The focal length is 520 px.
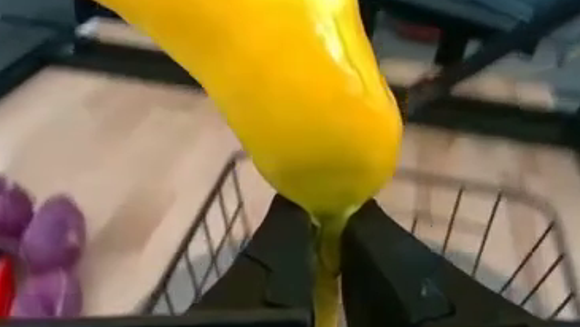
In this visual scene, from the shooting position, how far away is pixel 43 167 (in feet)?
1.989

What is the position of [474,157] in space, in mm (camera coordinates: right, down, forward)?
(234, -8, 656)

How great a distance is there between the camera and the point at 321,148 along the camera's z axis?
9.2cm

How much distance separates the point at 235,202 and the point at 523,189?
1.102 ft

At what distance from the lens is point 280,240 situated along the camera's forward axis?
0.273ft

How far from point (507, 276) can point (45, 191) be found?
491mm

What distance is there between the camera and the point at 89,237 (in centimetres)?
51.8

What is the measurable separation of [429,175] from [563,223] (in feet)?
0.491

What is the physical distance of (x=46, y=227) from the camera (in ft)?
1.384

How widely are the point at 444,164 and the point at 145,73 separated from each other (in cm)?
46.6

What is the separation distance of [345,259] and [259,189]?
0.509 metres

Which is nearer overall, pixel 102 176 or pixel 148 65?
pixel 102 176

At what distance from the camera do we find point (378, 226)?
3.52 inches

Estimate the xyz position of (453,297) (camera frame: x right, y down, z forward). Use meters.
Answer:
(0.020, 0.017, 0.066)

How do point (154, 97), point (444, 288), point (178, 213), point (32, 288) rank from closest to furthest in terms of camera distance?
point (444, 288) → point (32, 288) → point (178, 213) → point (154, 97)

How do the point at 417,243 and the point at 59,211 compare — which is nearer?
the point at 417,243

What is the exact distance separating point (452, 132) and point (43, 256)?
52.5 centimetres

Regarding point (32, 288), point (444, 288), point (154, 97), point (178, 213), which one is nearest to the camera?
point (444, 288)

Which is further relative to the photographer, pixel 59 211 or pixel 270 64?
pixel 59 211

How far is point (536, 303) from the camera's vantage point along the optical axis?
1.536 feet

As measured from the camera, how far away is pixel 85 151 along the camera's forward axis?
25.20 inches

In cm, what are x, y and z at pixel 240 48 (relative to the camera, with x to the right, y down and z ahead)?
(-0.9, -2.0, 8.8)

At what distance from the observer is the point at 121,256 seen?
500mm
